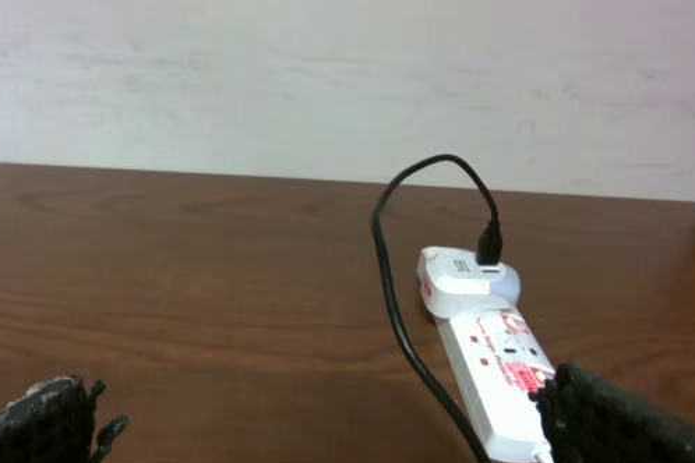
Going 10 inches along the direction the fingers point: short of the white adapter still?
No
Relative to where the hand is now, is the white adapter left or right?
Right
